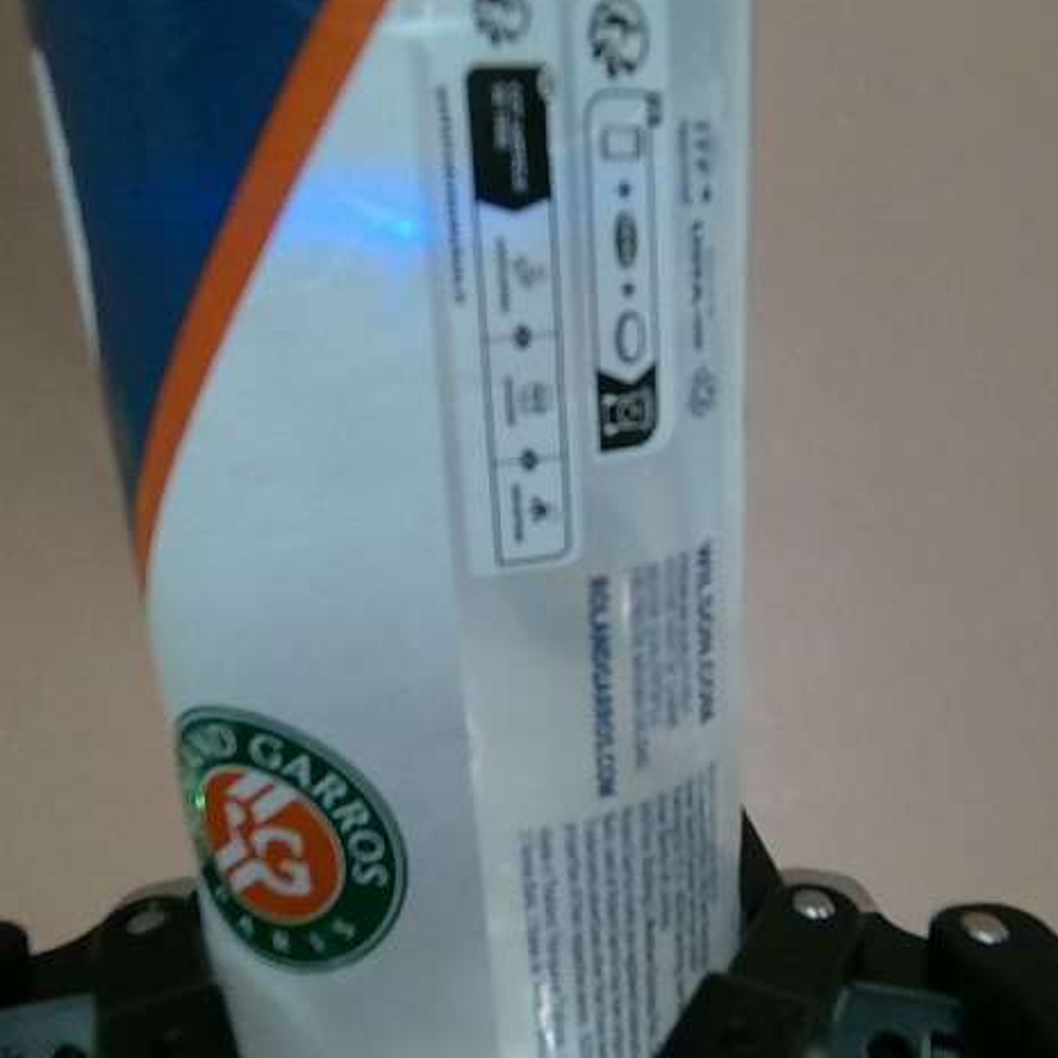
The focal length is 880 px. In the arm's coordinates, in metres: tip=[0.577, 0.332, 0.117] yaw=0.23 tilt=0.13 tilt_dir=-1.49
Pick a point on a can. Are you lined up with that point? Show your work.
Can: pixel (410, 221)
Spot straight below the gripper: (538, 614)
Gap right in the picture ≈ -0.001 m
Gap up in the picture ≈ 0.103 m
Picture right, in the arm's axes = (cos(yaw), sin(yaw)) = (cos(0.23), sin(0.23)) = (0.974, 0.228)
Picture up, in the arm's axes = (-sin(yaw), cos(yaw)) = (-0.228, 0.974)
Move = gap right * picture right + gap up * picture up = -0.001 * (0.974, 0.228) + 0.103 * (-0.228, 0.974) = (-0.024, 0.100) m
New position = tip + move = (0.577, 0.332) + (-0.024, 0.100) = (0.553, 0.432) m
Length of the move = sqrt((-0.024)^2 + 0.100^2) = 0.103 m
Lined up (within 0.02 m)? 0.103 >= 0.02, so no
